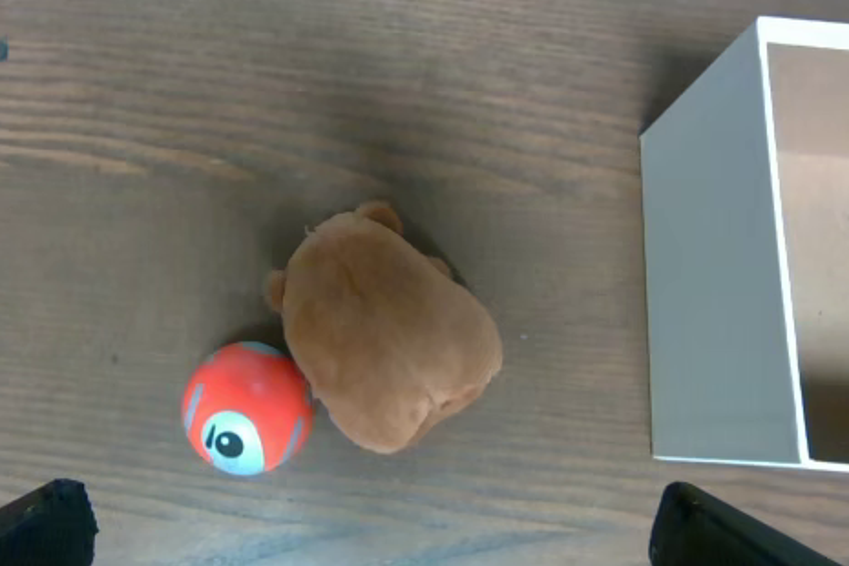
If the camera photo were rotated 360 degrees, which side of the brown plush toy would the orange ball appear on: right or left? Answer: left
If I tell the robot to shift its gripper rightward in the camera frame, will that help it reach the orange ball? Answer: no
